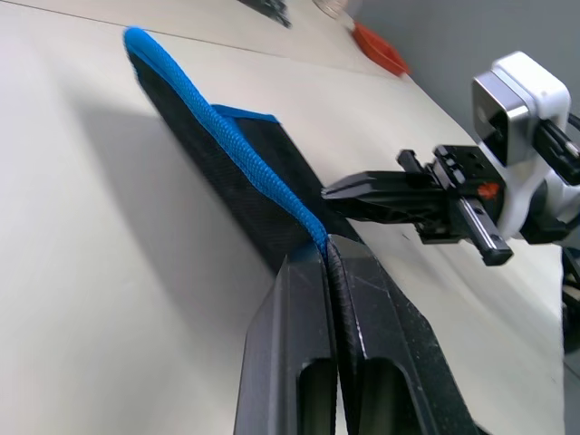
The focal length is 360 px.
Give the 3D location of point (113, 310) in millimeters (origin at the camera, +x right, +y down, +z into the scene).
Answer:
(-61, 32, 122)

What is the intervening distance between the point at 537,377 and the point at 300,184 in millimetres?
256

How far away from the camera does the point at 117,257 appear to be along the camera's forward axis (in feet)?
0.441

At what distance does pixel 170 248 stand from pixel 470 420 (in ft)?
0.415

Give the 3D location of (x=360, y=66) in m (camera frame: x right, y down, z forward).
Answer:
(0.110, -0.233, 0.550)

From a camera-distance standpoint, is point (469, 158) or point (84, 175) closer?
point (84, 175)

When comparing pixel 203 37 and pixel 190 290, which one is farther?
pixel 203 37

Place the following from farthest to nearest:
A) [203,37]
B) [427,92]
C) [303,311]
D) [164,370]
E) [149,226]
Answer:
[427,92] → [203,37] → [149,226] → [164,370] → [303,311]

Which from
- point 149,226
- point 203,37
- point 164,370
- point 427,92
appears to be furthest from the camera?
point 427,92

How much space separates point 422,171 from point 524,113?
0.227 ft

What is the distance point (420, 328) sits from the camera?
0.208 ft

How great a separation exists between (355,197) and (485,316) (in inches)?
6.87

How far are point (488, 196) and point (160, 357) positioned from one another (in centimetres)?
19.5

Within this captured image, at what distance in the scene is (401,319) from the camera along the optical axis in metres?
0.064

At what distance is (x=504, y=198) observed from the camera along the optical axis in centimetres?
21.4

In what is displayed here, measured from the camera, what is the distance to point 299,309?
0.204 ft

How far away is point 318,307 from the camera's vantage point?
0.063 metres

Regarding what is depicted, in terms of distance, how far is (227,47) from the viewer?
308 mm

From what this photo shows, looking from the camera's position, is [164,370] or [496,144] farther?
[496,144]

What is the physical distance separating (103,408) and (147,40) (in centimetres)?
12.9

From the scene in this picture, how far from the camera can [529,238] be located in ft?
0.780

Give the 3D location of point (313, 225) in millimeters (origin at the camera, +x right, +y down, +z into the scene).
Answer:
(7, 2, 101)

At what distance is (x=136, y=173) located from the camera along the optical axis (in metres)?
0.164
